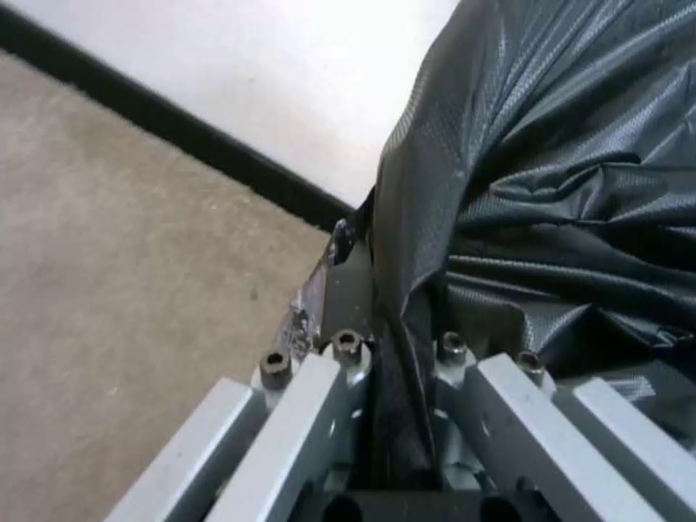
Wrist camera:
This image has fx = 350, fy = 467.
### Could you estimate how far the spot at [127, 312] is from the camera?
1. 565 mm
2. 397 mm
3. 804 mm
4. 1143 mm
2. 397 mm

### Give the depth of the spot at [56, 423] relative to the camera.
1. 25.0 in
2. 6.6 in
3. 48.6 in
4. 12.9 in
4. 12.9 in

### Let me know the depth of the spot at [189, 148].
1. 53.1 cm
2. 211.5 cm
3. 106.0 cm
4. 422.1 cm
1. 53.1 cm

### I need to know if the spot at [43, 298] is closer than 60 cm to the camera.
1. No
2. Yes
2. Yes

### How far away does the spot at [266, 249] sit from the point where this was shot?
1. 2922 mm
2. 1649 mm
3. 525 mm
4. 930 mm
3. 525 mm

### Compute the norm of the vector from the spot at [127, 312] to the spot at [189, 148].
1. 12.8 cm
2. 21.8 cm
2. 21.8 cm

